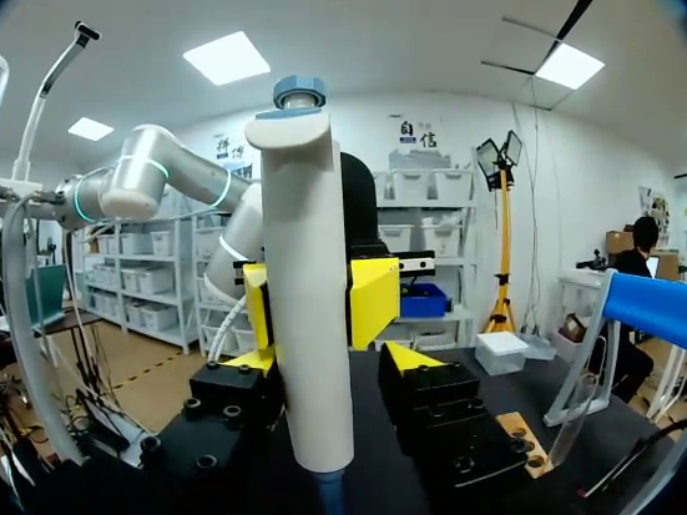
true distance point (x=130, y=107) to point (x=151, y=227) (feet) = 5.0
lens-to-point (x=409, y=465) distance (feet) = 0.9
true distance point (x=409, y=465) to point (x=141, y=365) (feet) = 8.1
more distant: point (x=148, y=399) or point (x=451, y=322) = point (x=451, y=322)
